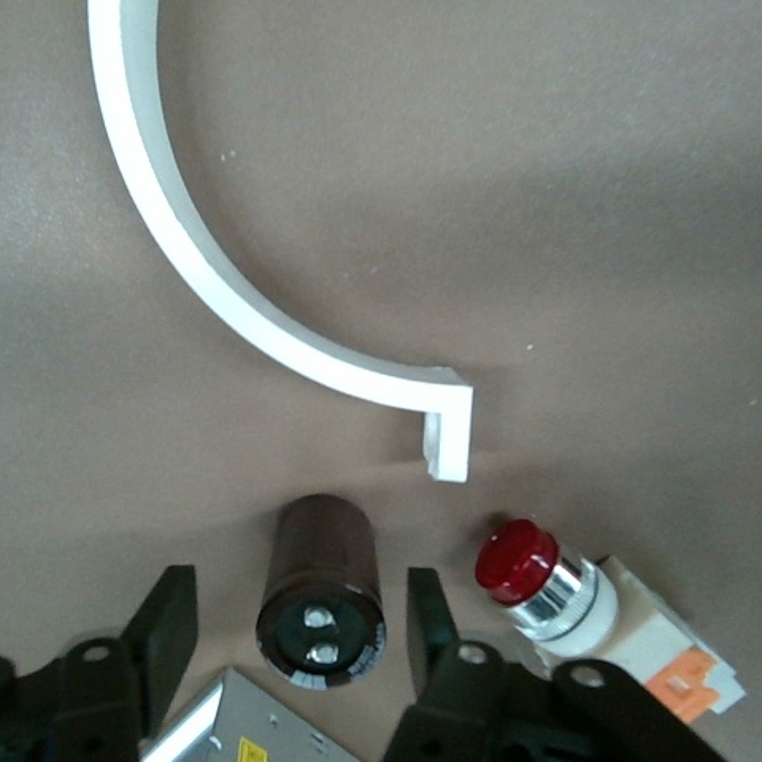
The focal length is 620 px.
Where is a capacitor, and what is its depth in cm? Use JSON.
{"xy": [321, 626], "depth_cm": 13.5}
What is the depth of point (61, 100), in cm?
14.9
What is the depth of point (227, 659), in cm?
19.3
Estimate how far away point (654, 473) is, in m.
0.174
